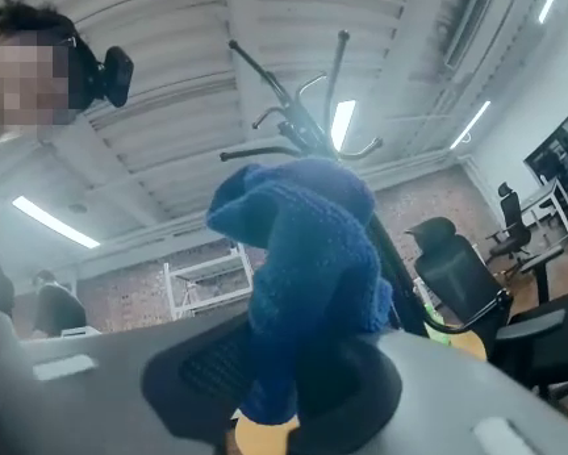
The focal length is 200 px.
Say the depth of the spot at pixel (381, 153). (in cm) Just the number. 335.8
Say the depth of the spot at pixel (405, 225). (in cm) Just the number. 323.8
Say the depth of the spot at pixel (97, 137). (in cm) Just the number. 137.7
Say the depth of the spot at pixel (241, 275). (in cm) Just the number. 280.0
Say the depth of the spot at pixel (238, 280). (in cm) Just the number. 277.0
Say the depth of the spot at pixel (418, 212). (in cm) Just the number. 336.0
